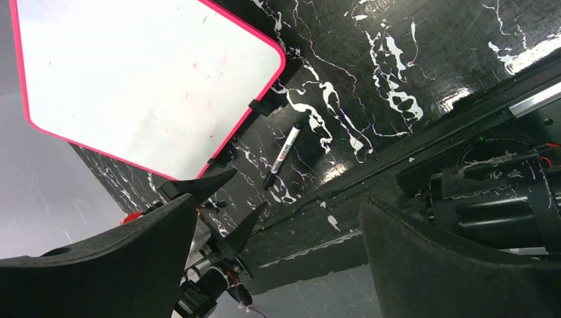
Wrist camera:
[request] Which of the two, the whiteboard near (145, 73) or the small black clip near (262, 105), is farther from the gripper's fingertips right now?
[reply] The whiteboard
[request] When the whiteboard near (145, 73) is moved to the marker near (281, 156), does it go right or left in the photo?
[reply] Right
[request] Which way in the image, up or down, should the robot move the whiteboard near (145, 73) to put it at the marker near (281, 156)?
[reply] Down
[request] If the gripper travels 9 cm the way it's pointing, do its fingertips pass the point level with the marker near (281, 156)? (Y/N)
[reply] N
